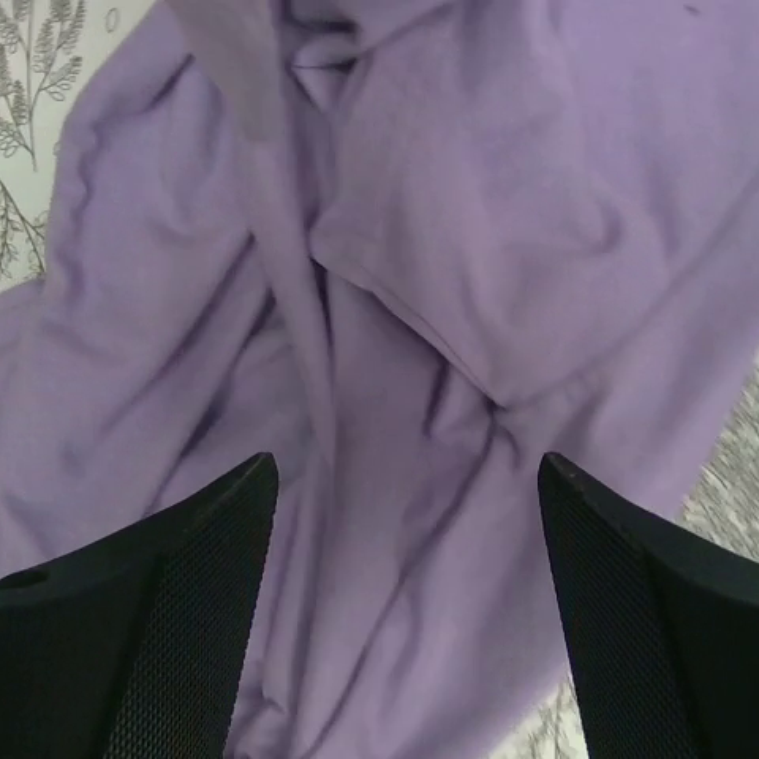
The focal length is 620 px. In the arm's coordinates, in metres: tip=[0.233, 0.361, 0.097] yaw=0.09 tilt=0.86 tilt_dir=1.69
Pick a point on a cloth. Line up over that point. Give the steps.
Cloth: at (437, 244)
Where the gripper would land: (416, 435)
Offset right in the picture ≈ 0.007 m
Offset up in the picture ≈ 0.069 m
Picture right, in the arm's axes = (cos(yaw), sin(yaw)) = (cos(0.09), sin(0.09)) = (0.996, 0.090)
Picture up, in the arm's axes = (-sin(yaw), cos(yaw)) = (-0.090, 0.996)
Move = offset right × picture right + offset up × picture up = 0.007 × (0.996, 0.090) + 0.069 × (-0.090, 0.996) = (0.001, 0.069) m
New position = tip + move = (0.233, 0.361) + (0.001, 0.069) = (0.234, 0.430) m
Distance to move = √(0.001² + 0.069²) = 0.069 m
Lined up before the move (within 0.02 m)? 0.069 ≥ 0.02, so no
